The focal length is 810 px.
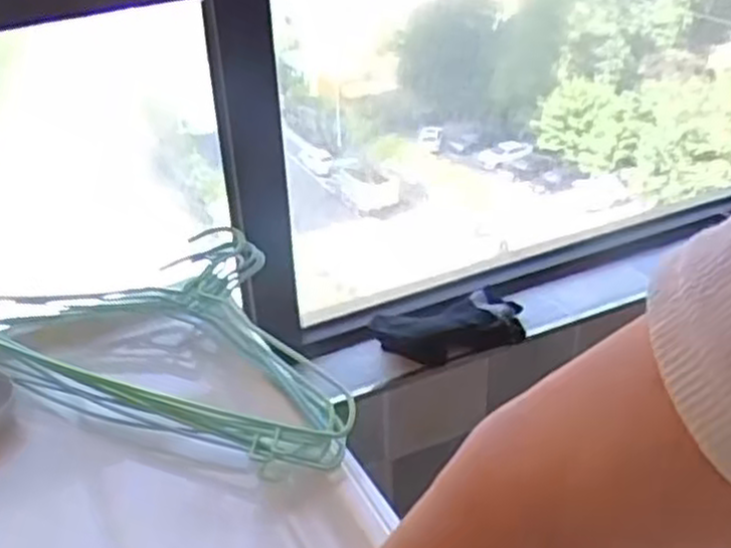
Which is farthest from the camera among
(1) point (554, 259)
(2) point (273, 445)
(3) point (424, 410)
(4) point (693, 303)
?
(1) point (554, 259)

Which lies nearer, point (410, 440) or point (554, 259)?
point (410, 440)

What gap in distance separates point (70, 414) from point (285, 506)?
20.1 cm

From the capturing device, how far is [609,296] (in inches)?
44.17

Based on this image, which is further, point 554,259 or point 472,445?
point 554,259

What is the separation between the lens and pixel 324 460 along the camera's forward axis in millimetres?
556

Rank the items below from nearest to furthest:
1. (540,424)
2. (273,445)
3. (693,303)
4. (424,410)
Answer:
1. (693,303)
2. (540,424)
3. (273,445)
4. (424,410)

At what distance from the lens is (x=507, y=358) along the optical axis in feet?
3.41

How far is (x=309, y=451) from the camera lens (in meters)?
0.55

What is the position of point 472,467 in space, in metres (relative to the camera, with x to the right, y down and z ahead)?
(0.038, 0.070, 0.297)

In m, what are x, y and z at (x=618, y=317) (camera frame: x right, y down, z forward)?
(0.337, 0.058, 1.114)

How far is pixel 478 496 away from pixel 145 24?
2.141ft

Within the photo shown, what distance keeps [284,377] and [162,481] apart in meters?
0.12

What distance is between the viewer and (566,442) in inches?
10.98

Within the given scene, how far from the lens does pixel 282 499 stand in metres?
0.54

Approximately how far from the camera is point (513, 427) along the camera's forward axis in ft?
0.97

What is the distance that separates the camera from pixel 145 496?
57.2 centimetres

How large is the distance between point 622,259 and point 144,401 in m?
0.79

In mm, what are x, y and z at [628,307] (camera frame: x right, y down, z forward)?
(350, 45, 1113)

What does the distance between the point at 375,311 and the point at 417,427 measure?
159 mm

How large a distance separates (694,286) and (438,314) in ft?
2.63

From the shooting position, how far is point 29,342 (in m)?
0.72

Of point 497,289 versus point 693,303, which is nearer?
point 693,303
